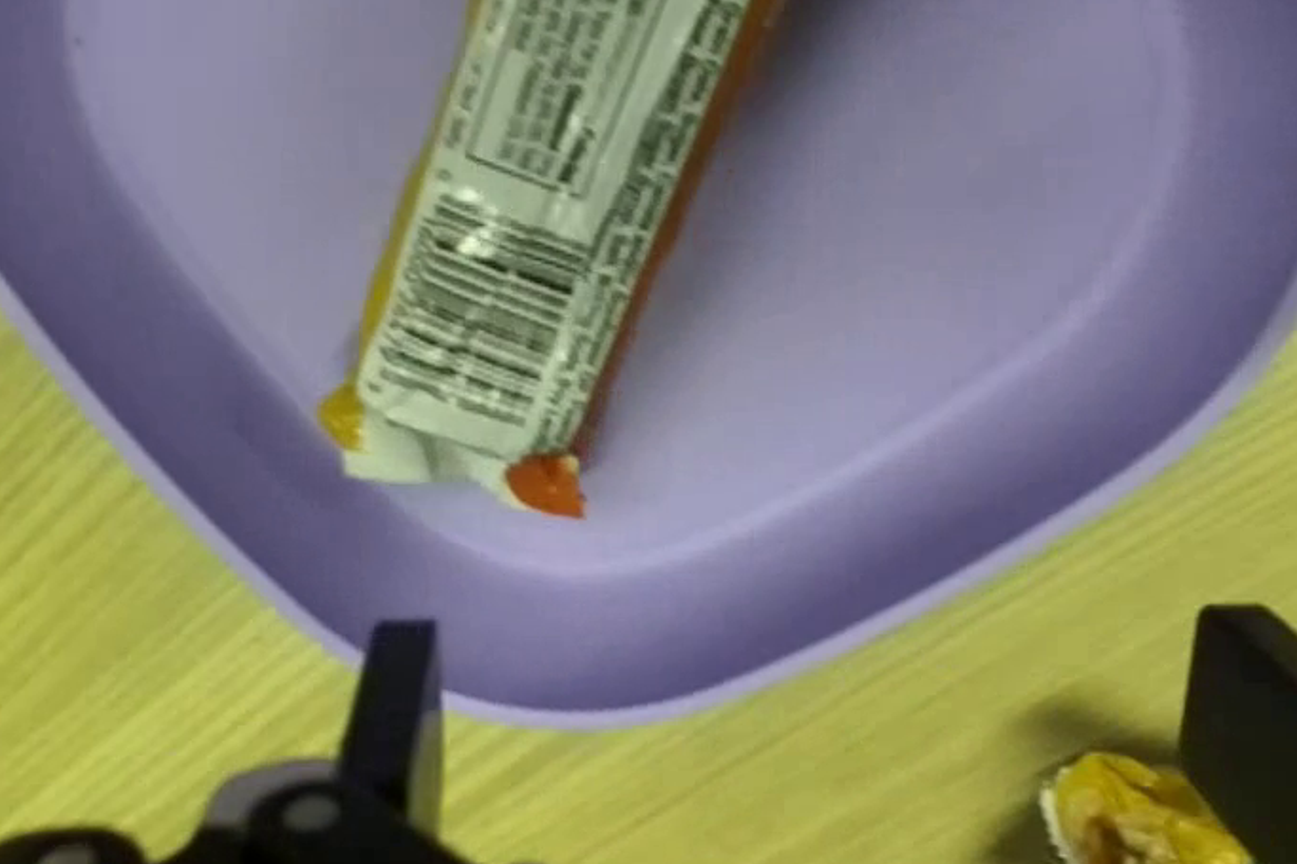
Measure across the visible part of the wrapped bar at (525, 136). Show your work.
Real size ~ 3.7 cm
Edge pixels: (439, 106), (684, 194)
Size in the image = sqrt((684 - 439)**2 + (194 - 106)**2) = 260 px
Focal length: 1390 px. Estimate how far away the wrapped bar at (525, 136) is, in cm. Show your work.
Depth = focal length * real size / size in the image = 1390 * 3.7 / 260 = 19.8 cm
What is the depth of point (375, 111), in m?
0.227
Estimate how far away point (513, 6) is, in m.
0.189
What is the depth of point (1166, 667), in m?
0.259
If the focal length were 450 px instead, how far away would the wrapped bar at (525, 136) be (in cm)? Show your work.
Depth = focal length * real size / size in the image = 450 * 3.7 / 260 = 6.4 cm
